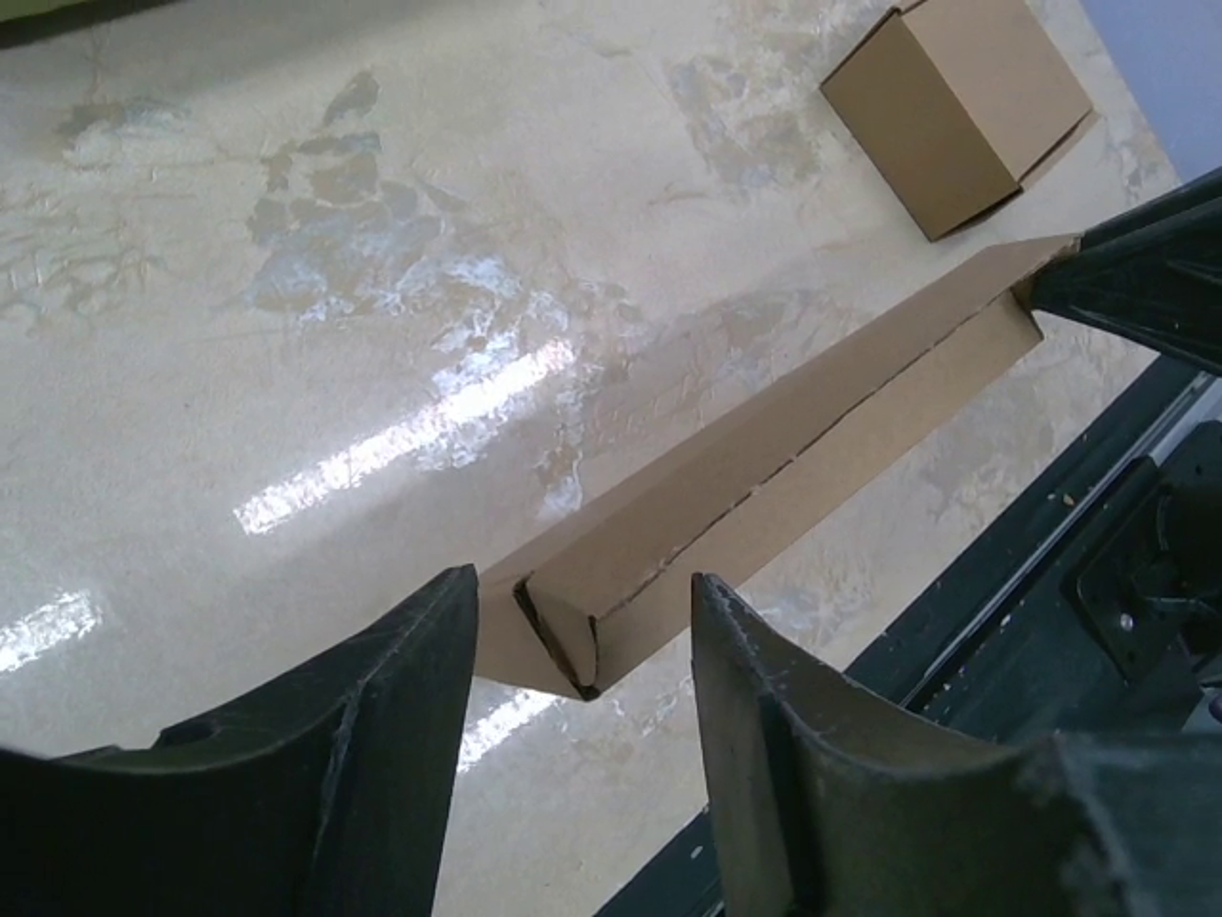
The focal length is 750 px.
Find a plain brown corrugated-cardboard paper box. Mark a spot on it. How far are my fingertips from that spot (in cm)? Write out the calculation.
Where the fingertips would meet: pixel (581, 587), depth ≈ 14.8 cm
Plain brown corrugated-cardboard paper box: pixel (961, 100), depth ≈ 37.0 cm
Ahead = object depth - fingertip depth = 37.0 - 14.8 = 22.2 cm
Right of the fingertips ≈ 17.8 cm
Down from the fingertips ≈ -20.7 cm
Straight-line distance = sqrt(ahead^2 + right^2 + down^2) = sqrt(22.2^2 + 17.8^2 + (-20.7)^2) = 35.2 cm
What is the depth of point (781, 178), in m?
0.394
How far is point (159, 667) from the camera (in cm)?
24.3
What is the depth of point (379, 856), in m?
0.086
